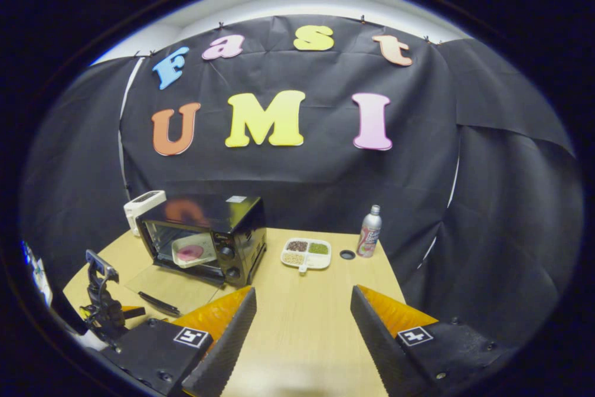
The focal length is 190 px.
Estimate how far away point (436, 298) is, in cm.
64.1
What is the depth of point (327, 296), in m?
0.436
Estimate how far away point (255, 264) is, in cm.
51.3
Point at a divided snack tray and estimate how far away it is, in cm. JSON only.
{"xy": [297, 257], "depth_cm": 57.3}
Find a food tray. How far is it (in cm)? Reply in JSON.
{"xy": [189, 256], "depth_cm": 44.8}
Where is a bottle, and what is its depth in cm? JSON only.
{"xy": [373, 222], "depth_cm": 53.8}
